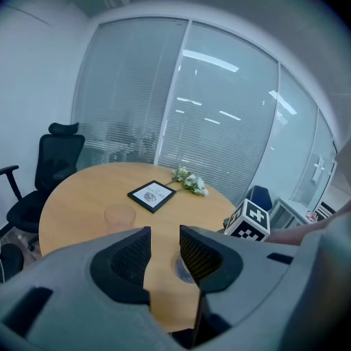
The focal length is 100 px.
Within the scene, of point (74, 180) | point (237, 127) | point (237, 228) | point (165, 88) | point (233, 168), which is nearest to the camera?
point (237, 228)

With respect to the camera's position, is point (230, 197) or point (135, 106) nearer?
point (135, 106)

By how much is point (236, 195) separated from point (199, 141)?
74.9cm

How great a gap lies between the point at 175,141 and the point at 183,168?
0.934 feet

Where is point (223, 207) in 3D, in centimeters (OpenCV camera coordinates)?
(27.9, 18.7, 57.3)

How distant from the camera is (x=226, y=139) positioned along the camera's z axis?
90.8cm

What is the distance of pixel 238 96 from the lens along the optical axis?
76.2 cm

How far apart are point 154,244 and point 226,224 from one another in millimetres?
204

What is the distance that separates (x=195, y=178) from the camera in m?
0.643

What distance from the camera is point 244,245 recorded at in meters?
0.057

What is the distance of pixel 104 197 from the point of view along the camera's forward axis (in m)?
0.366

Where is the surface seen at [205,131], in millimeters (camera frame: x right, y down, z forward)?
(271, -391, 880)

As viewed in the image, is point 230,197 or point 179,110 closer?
point 179,110

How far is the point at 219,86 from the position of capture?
2.395 ft

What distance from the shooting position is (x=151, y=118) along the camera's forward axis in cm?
83.6

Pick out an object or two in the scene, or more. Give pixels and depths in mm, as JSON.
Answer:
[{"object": "cup", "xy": [120, 215], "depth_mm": 218}]

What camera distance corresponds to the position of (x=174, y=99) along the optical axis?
774 mm

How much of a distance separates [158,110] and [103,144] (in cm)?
65.5
